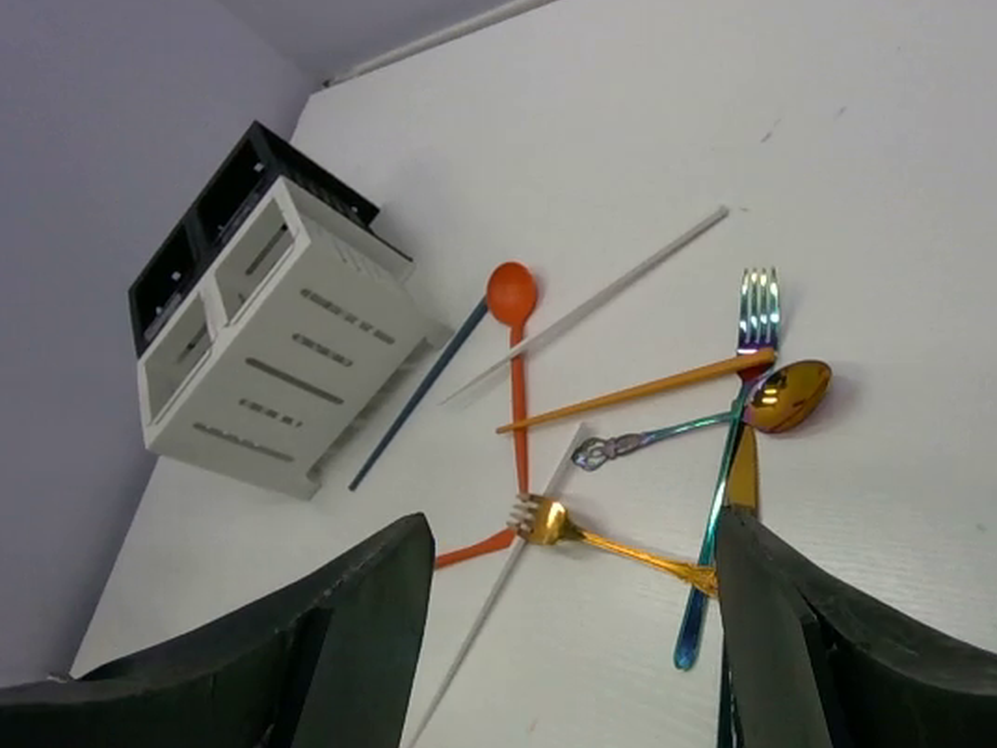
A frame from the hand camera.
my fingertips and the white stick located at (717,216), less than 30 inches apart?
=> yes
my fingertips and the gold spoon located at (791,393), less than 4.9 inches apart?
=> no
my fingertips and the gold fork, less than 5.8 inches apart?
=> no
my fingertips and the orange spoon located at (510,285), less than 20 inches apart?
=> yes
